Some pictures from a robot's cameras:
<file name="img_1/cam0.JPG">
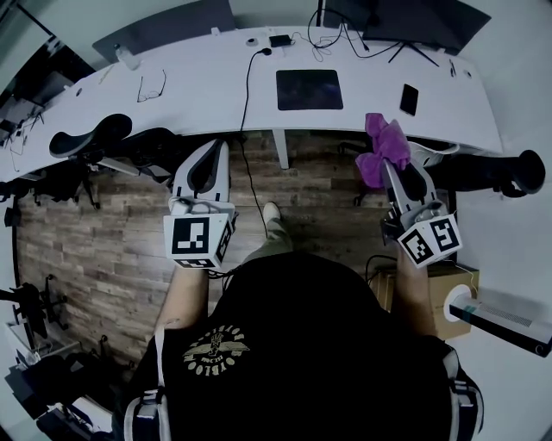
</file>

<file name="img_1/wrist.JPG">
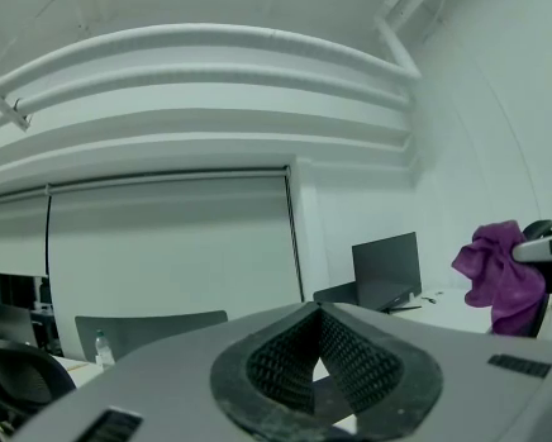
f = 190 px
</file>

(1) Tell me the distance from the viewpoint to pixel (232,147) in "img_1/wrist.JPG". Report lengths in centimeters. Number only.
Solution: 105.7
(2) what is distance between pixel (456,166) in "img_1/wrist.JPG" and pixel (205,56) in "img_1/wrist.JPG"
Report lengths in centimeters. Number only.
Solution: 195.9
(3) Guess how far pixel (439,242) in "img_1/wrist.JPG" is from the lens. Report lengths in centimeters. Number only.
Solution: 111.8
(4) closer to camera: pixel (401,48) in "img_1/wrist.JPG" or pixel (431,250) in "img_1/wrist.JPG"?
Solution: pixel (401,48) in "img_1/wrist.JPG"
